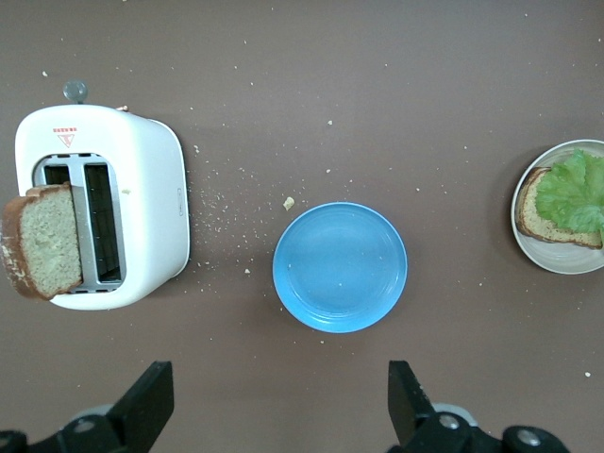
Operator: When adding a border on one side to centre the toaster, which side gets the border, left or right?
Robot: Left.
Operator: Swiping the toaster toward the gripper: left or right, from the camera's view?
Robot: Right.
